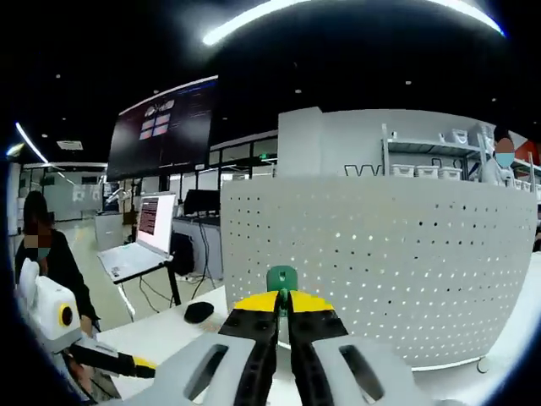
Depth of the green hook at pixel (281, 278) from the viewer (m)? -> 0.132 m
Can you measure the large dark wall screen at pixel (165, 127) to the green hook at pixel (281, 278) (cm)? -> 64.5 cm
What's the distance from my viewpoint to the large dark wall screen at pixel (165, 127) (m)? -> 0.490 m
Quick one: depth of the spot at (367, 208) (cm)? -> 23.9 cm
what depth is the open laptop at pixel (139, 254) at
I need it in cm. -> 53.2 cm
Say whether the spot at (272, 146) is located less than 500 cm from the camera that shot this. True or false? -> True
